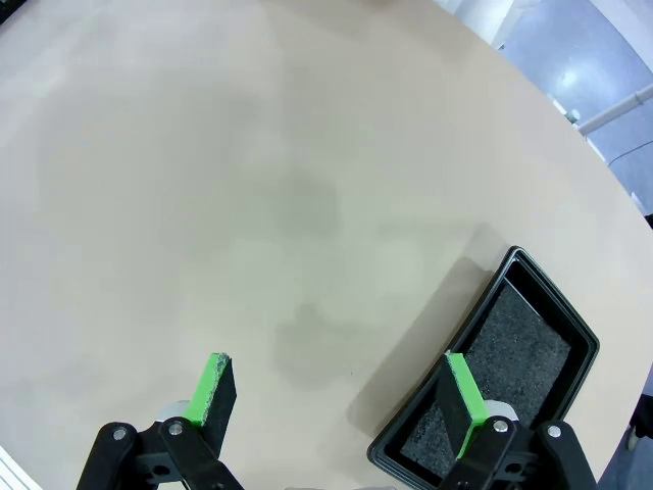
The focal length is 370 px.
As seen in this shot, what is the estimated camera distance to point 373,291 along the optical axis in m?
0.266

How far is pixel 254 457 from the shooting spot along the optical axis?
0.232m

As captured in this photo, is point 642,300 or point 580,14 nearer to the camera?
point 642,300

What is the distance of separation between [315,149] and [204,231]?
104 millimetres

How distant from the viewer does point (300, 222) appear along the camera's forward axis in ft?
0.866

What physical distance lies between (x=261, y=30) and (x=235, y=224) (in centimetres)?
18.0

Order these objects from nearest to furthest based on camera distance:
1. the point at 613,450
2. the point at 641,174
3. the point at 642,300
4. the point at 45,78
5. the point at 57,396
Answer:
the point at 57,396, the point at 45,78, the point at 613,450, the point at 642,300, the point at 641,174

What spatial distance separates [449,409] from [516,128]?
1.012 feet

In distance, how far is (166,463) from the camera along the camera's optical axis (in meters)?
0.082

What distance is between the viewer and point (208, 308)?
9.58 inches

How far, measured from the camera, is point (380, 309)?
264mm

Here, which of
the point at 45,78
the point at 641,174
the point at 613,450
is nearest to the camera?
the point at 45,78

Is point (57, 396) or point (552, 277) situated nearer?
point (57, 396)

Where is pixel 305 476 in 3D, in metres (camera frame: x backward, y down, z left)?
(-0.235, 0.164, 0.016)

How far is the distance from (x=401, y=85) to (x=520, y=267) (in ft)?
0.610

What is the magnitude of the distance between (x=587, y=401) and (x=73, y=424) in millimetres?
465

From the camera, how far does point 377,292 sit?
266 mm

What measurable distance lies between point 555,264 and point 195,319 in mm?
315

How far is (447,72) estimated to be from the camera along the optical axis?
311 millimetres

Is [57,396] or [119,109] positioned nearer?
[57,396]

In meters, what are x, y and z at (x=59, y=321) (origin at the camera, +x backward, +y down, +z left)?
(-0.220, 0.051, 0.201)

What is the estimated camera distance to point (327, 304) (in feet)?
0.847

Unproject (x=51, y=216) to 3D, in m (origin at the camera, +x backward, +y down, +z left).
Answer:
(-0.230, -0.028, 0.217)
